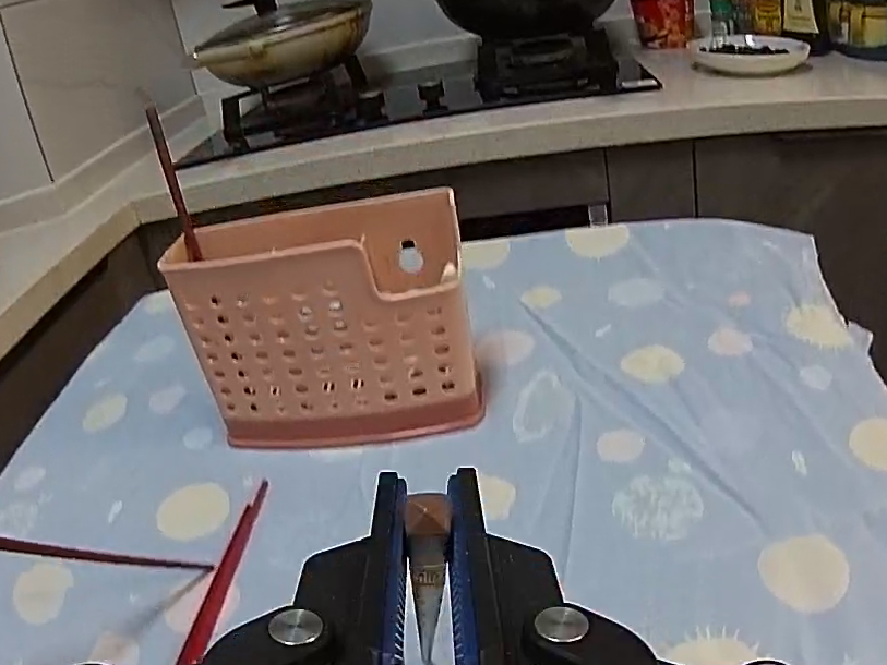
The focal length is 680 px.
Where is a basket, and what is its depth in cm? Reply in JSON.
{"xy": [325, 321], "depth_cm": 40.4}
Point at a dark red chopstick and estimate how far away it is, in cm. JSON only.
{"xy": [204, 621], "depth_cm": 33.5}
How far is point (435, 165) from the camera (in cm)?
85.2
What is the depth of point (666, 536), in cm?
33.3
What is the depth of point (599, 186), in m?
0.857
